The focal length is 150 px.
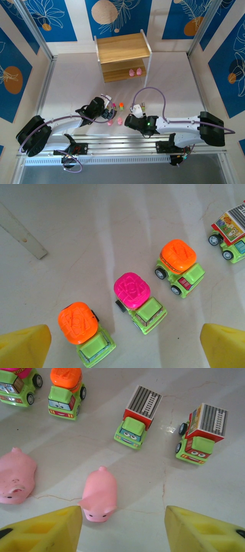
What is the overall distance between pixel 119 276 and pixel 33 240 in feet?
0.289

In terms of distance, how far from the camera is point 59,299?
150 millimetres

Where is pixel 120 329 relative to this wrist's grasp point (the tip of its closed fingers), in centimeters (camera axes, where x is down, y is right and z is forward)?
(1.6, -0.3, 4.8)

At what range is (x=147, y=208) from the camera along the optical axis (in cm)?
19.4

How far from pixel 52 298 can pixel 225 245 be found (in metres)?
0.194

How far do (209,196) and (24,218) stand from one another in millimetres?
243

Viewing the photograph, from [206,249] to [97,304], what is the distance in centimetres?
13.9

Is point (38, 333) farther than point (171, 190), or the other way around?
point (171, 190)

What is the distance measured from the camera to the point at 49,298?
0.149 metres

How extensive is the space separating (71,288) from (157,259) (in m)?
0.093

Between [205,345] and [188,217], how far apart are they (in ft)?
0.520

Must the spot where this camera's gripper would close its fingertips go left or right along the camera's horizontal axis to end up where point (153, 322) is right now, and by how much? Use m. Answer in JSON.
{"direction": "right", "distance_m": 0.024}

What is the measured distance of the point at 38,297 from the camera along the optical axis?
0.490ft

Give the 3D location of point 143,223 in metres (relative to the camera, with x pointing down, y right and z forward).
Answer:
(-0.065, 0.025, 0.185)

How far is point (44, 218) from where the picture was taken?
18.2 cm

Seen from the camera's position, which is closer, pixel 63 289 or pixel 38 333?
pixel 38 333

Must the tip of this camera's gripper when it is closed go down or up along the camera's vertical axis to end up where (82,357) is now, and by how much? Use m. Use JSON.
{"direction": "down", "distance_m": 0.027}

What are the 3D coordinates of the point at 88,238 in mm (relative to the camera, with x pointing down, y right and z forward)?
(-43, -40, 175)

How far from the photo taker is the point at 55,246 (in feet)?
0.557

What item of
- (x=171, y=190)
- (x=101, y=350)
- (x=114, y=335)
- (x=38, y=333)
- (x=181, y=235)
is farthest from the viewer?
(x=171, y=190)

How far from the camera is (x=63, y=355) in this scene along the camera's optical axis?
0.133 metres

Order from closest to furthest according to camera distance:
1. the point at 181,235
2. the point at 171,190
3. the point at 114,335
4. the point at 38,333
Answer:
the point at 38,333, the point at 114,335, the point at 181,235, the point at 171,190

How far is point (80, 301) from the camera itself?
150 millimetres

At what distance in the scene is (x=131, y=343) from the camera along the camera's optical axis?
138mm

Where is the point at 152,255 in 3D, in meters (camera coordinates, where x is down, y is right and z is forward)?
(-0.022, 0.033, 0.170)

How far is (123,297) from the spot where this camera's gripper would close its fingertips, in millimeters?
33
